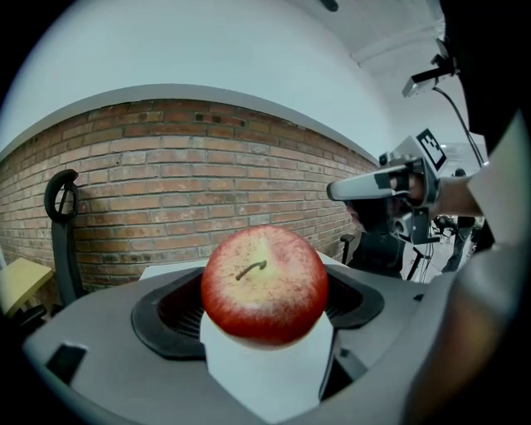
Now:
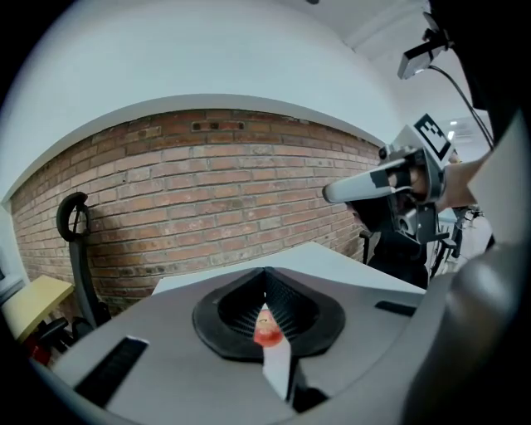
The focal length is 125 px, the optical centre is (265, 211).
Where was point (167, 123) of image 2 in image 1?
[169, 109]
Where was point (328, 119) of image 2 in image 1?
[324, 128]
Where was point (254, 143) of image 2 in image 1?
[252, 141]
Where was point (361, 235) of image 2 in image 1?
[342, 239]
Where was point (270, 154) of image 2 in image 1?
[266, 154]
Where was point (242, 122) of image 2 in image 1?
[244, 120]
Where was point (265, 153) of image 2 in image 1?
[261, 153]
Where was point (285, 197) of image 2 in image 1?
[276, 196]
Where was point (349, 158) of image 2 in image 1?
[338, 166]
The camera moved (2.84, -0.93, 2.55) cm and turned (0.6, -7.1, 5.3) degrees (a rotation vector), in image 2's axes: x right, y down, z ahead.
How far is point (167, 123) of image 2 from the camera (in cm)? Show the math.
Same point in image 1: (169, 109)
Lens distortion: too large to triangulate
Depth ≈ 37.0 cm
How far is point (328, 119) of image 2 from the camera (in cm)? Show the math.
Same point in image 1: (324, 128)
Lens distortion: too large to triangulate
Depth ≈ 53.6 cm
